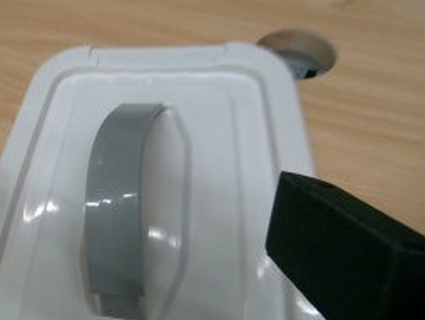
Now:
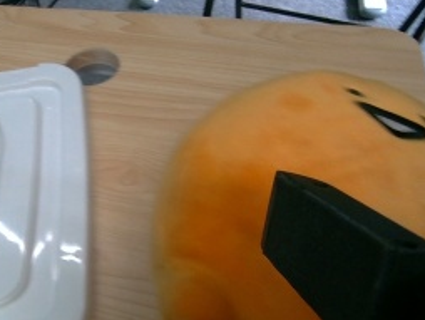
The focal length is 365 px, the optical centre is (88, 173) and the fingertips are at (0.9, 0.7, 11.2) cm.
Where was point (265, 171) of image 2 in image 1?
out of view
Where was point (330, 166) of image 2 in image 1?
out of view
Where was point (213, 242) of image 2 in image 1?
out of view
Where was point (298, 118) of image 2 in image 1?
out of view
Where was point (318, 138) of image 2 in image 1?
out of view
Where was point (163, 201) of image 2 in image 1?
out of view
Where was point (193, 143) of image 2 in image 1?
out of view
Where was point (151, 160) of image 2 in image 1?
[409, 202]
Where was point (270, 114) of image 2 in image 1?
out of view
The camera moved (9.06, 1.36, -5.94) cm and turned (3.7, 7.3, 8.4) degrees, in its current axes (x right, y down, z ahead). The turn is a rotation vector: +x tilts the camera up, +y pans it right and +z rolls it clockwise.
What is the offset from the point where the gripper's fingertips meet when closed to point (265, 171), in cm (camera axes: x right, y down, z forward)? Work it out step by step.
Same point in image 1: out of view, so can't triangulate
Depth ≈ 12.5 cm
Right of the camera = (x - centre x) · depth / focal length = (265 - 88) · 12.5 / 365 = 6.1 cm
Down from the camera = (y - centre y) · depth / focal length = (171 - 173) · 12.5 / 365 = -0.1 cm
From the fingertips = (right, down, depth) - fingertips = (6.1, -0.1, 12.5) - (0.9, 0.7, 11.2) = (5.2, -0.8, 1.3) cm
Would the fingertips close on that exact spot? no
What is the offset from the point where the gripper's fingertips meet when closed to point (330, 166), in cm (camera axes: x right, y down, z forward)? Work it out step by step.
Same point in image 1: out of view, so can't triangulate
Depth ≈ 11.8 cm
Right of the camera = (x - centre x) · depth / focal length = (330 - 88) · 11.8 / 365 = 7.8 cm
Down from the camera = (y - centre y) · depth / focal length = (166 - 173) · 11.8 / 365 = -0.2 cm
From the fingertips = (right, down, depth) - fingertips = (7.8, -0.2, 11.8) - (0.9, 0.7, 11.2) = (6.9, -0.9, 0.6) cm
Would the fingertips close on that exact spot? no
